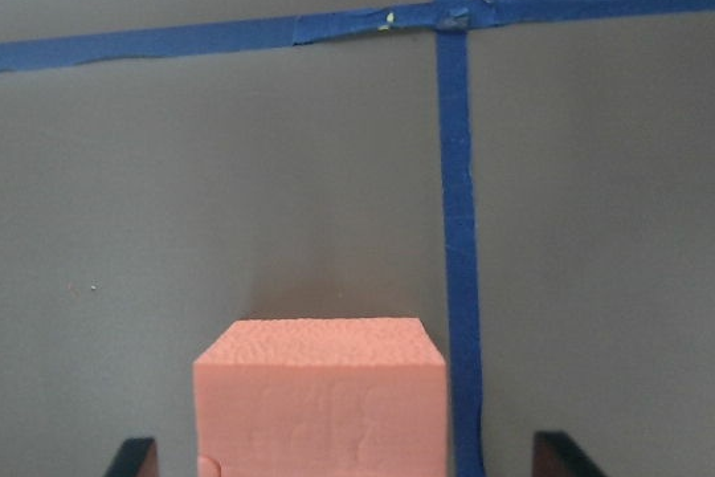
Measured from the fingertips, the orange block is 2.5 cm away.
